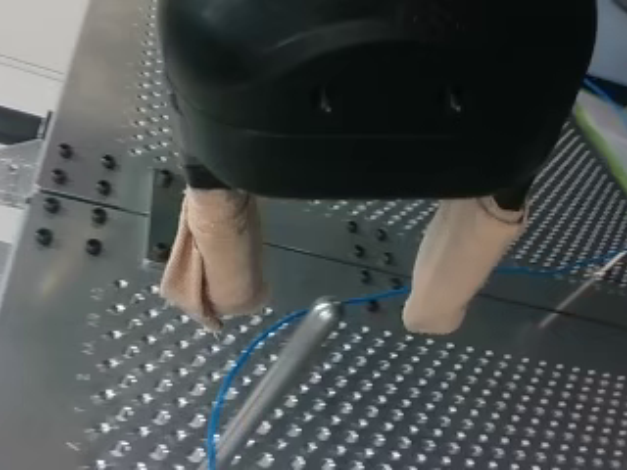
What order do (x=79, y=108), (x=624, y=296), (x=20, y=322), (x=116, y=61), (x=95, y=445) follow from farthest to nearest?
(x=624, y=296), (x=116, y=61), (x=79, y=108), (x=20, y=322), (x=95, y=445)

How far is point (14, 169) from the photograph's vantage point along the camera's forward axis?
44.2 centimetres

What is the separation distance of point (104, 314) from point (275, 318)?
11.6 centimetres

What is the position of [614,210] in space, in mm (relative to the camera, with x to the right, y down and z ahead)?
(428, -35, 856)

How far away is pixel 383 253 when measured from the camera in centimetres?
52.7

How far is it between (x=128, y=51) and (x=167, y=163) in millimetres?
161

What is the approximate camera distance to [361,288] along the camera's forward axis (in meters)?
0.482

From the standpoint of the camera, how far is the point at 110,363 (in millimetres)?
338

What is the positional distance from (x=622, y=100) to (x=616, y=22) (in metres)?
0.312

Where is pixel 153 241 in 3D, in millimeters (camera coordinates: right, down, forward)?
(-110, 5, 408)

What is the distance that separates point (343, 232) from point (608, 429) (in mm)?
276

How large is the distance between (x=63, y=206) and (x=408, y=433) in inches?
10.98

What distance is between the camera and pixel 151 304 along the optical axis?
37.8 cm

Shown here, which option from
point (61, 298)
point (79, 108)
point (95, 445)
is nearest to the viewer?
point (95, 445)

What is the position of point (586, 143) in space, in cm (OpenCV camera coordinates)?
(45.9, -15.3, 101.3)

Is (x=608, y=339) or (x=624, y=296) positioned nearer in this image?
(x=608, y=339)

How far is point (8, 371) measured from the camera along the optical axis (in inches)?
12.05

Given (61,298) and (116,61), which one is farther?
(116,61)

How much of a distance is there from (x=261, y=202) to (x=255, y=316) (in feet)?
0.407

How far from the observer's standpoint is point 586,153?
97.9 centimetres

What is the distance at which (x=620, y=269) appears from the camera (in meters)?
0.728

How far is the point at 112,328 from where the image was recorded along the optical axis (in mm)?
353

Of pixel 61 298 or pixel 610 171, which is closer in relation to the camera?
pixel 61 298
